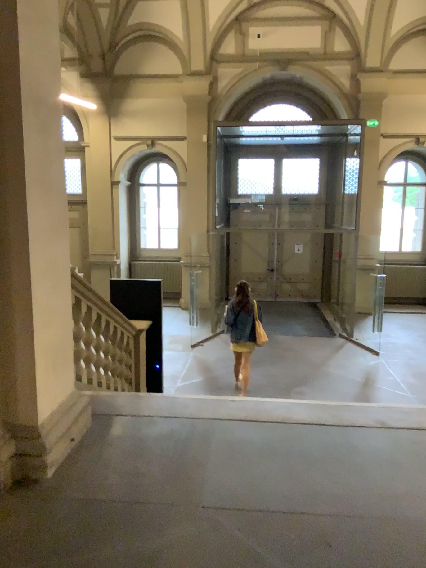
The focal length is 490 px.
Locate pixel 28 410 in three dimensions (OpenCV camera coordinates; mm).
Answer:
(-1008, 689, 2664)

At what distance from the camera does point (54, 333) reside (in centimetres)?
289

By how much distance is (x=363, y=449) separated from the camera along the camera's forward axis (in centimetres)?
302

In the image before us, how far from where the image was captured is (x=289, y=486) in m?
2.61

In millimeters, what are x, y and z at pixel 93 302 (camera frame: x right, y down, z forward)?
(-1092, 175, 4464)

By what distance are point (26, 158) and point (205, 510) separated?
6.63ft

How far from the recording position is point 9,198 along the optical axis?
2.57m

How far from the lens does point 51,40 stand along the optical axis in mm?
2561

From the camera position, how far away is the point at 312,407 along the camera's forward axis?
359 centimetres

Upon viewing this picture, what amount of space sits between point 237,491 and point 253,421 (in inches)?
33.7

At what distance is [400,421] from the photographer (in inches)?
132

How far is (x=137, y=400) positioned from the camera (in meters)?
3.73

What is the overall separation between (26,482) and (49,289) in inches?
41.7

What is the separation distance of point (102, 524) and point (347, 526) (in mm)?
1147

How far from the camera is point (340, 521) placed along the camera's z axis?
233 cm

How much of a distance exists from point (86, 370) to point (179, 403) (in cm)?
134

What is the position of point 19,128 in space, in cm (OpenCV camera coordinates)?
(-101, -81, 253)

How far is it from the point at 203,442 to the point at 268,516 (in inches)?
31.9
